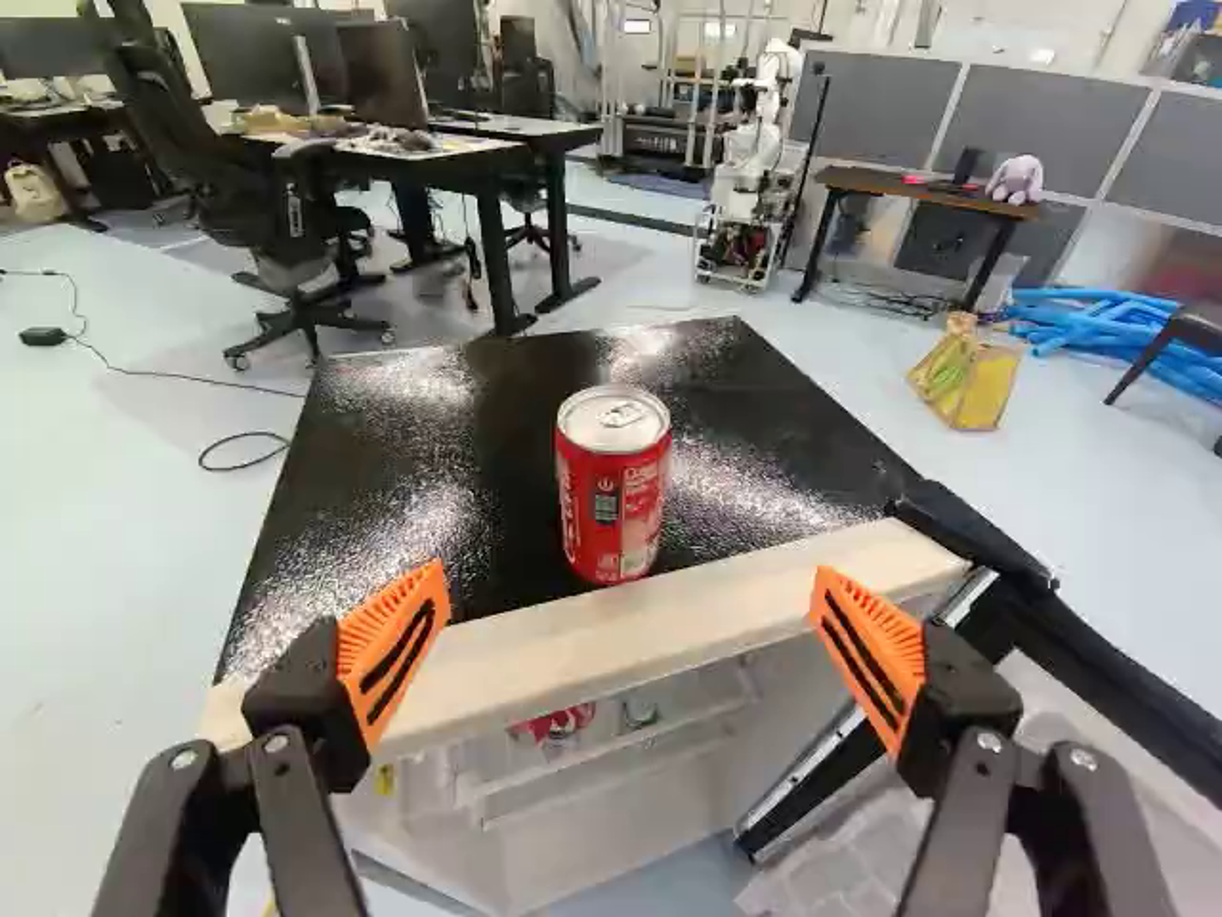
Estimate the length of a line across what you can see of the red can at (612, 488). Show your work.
Actual size: about 11.4 cm
Edge pixels: (612, 384), (612, 585)
Apparent size = 585 - 384 = 201 px
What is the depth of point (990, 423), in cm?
181.4
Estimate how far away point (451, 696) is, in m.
0.225
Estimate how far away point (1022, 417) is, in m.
1.932
